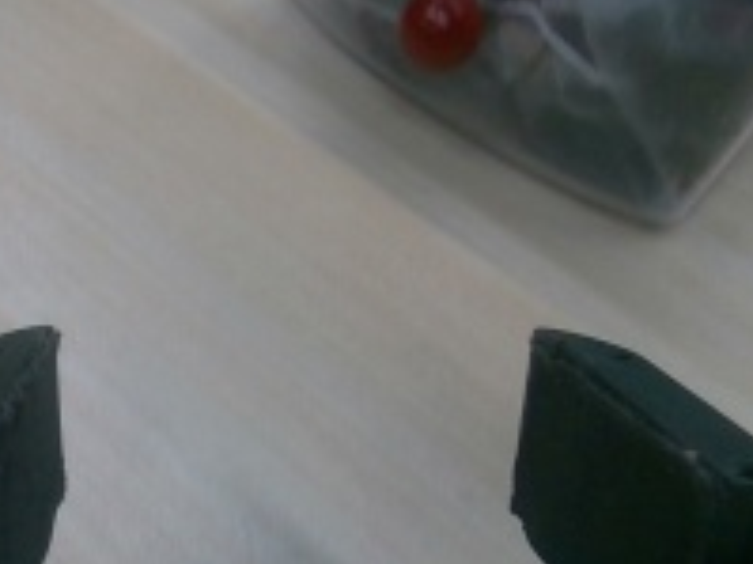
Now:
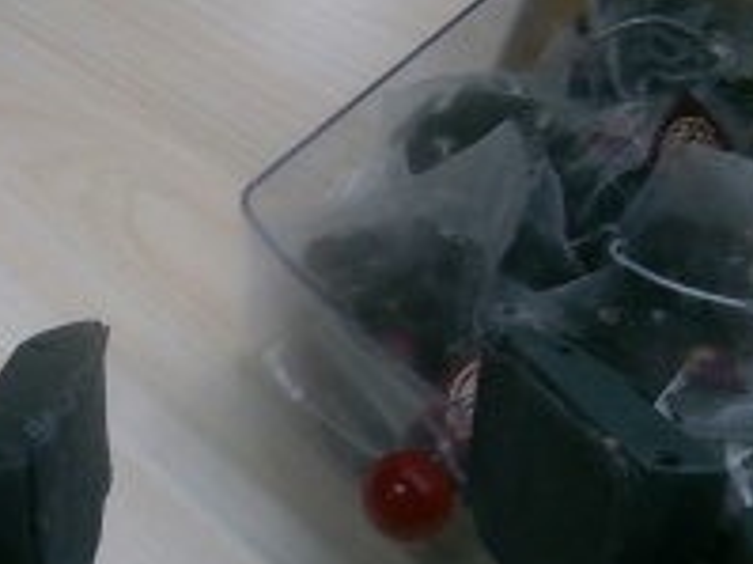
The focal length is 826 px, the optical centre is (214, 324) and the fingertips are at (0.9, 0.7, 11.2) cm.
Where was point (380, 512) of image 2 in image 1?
[412, 38]
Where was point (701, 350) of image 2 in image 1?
out of view
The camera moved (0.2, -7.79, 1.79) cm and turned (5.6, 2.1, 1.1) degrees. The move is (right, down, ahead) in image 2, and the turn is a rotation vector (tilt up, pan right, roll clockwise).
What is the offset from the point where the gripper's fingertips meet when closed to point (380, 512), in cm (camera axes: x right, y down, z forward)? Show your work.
In image 1: (412, 38)
Lens distortion: small
With the camera's turn undone = (412, 38) rotated by (-5.6, -2.1, -1.1) degrees = (371, 124)
Parallax in y = 124 - 512 = -388 px
Pixels from centre = 124 - 324 = -200 px
Depth = (focal length * move down - pixels from centre * move ahead) / parallax = (826 * (-7.79) - (-200) * 1.79) / (-388) = (-6434.54 - (-358)) / (-388) = -6076.54 / (-388) = 15.7 cm
Right of the camera = (x - centre x) * depth / focal length = (380 - 214) * 15.7 / 826 = 3.2 cm
Down from the camera = (y - centre y) * depth / focal length = (512 - 324) * 15.7 / 826 = 3.6 cm
Offset = (right, down, depth) - fingertips = (3.2, 3.6, 15.7) - (0.9, 0.7, 11.2) = (2.3, 2.9, 4.5) cm
Would closing now pinch that exact spot? no
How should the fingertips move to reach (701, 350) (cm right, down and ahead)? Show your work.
In image 1: out of view, so can't triangulate
Depth by eye ~ 15.8 cm
Right of the camera = (x - centre x) * depth / focal length = (701 - 214) * 15.8 / 826 = 9.3 cm
Down from the camera = (y - centre y) * depth / focal length = (350 - 324) * 15.8 / 826 = 0.5 cm
Offset = (right, down, depth) - fingertips = (9.3, 0.5, 15.8) - (0.9, 0.7, 11.2) = (8.4, -0.2, 4.6) cm
Would closing now pinch that exact spot? no
